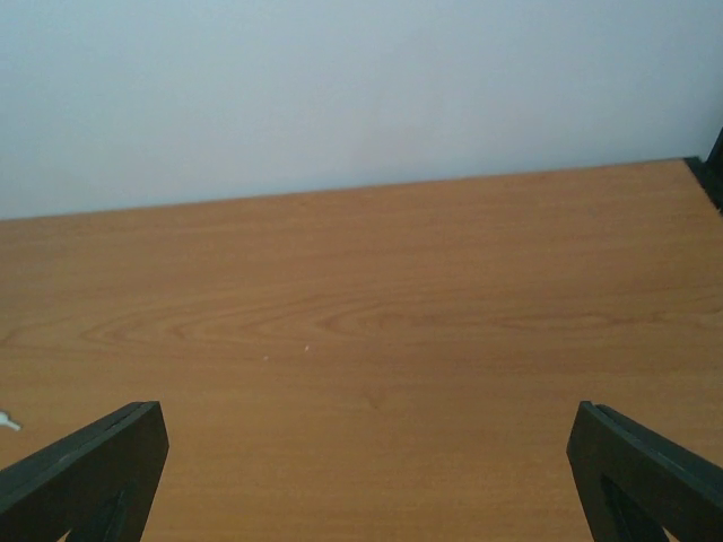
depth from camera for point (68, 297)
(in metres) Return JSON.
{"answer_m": 0.469}
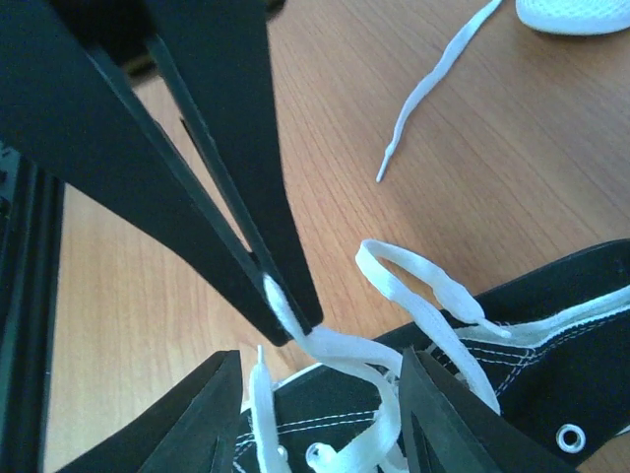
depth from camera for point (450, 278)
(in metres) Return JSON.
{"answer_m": 0.190}
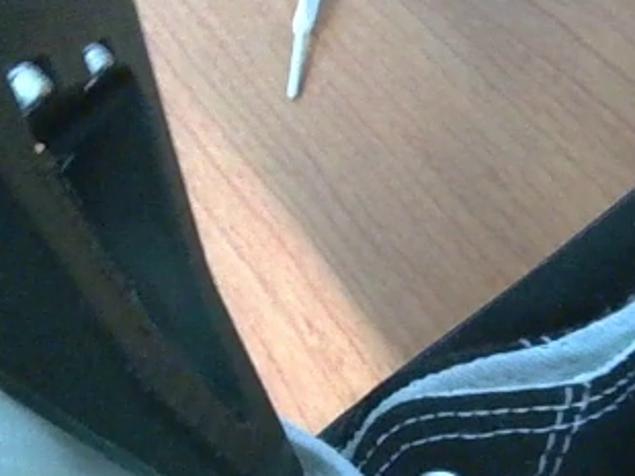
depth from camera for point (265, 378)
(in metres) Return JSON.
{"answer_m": 0.193}
